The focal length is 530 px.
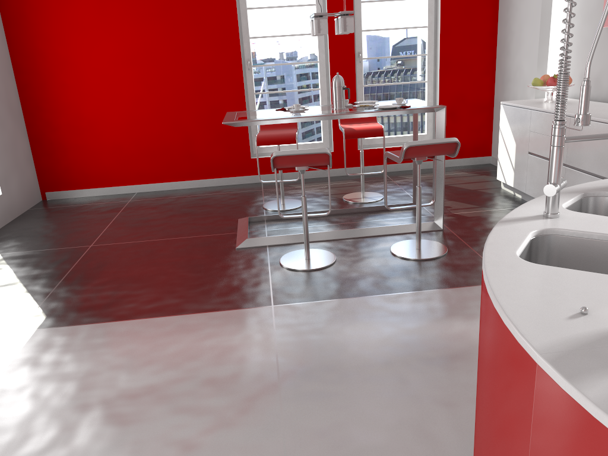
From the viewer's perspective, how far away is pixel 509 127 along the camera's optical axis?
506 cm

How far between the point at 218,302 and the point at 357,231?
58.2 inches

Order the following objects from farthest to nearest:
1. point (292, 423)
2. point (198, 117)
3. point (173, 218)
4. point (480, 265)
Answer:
1. point (198, 117)
2. point (173, 218)
3. point (480, 265)
4. point (292, 423)

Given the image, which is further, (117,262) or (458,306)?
(117,262)

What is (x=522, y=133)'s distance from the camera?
4832 mm

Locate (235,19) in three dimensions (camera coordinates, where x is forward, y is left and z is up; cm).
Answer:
(583, 76, 231)

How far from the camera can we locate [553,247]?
1635 millimetres

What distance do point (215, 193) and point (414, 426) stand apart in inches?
170

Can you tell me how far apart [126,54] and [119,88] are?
382 mm

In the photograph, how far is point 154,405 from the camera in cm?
234

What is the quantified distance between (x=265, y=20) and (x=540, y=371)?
5.72 m

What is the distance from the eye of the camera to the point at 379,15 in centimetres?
608

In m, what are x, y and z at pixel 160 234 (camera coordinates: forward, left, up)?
(4.68, 1.28, -0.06)

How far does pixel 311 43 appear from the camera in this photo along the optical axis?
610 centimetres

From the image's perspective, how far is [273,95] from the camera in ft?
20.5

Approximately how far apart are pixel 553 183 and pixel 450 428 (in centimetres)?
104

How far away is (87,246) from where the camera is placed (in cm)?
451

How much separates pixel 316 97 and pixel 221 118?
3.77 ft

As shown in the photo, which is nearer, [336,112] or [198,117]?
[336,112]

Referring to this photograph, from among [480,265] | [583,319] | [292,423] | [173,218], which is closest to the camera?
[583,319]

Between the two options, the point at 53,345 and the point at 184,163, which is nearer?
the point at 53,345

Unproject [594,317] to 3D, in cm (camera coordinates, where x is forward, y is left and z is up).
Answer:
(109, -60, -19)

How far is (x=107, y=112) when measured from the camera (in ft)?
19.7
